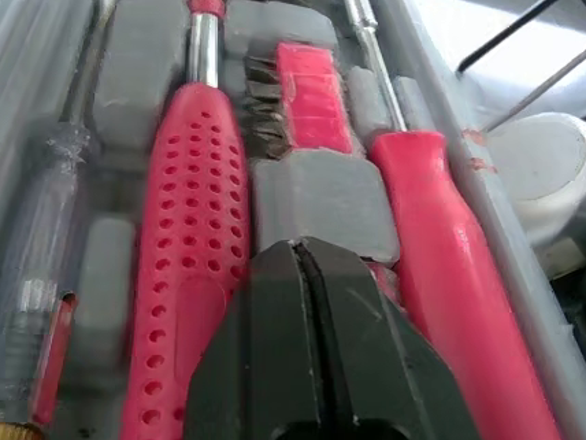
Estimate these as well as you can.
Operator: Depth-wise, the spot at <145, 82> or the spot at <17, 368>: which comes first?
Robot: the spot at <17, 368>
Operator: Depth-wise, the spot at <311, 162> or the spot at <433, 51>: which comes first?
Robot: the spot at <311, 162>
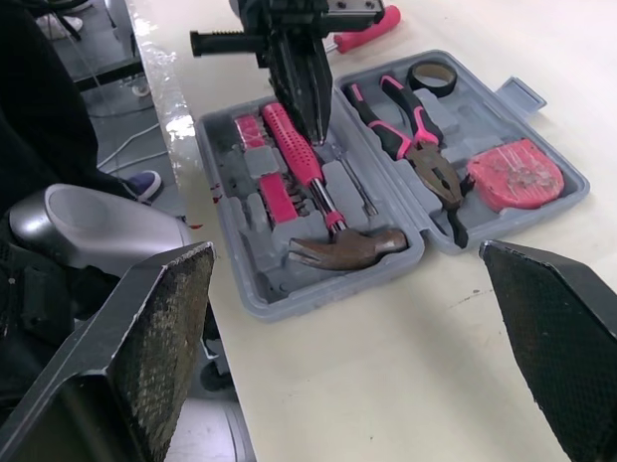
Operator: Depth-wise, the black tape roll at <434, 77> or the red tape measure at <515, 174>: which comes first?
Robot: the red tape measure
